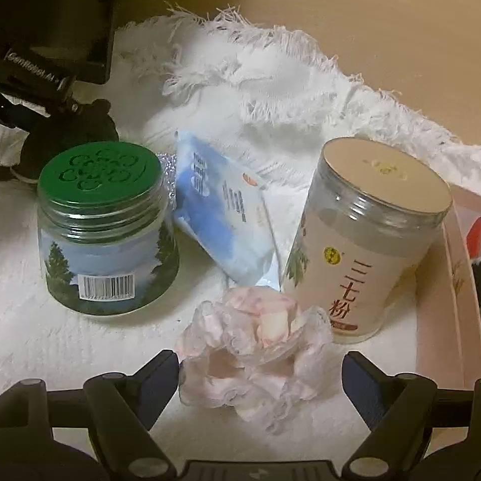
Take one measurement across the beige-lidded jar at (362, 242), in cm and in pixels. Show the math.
Real size ~ 6.6 cm
Edges: (303, 211), (415, 270)
Apparent size = sqrt((415 - 303)**2 + (270 - 211)**2) = 127 px
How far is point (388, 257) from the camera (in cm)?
17.1
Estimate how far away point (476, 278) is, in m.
0.214
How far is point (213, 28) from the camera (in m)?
0.291
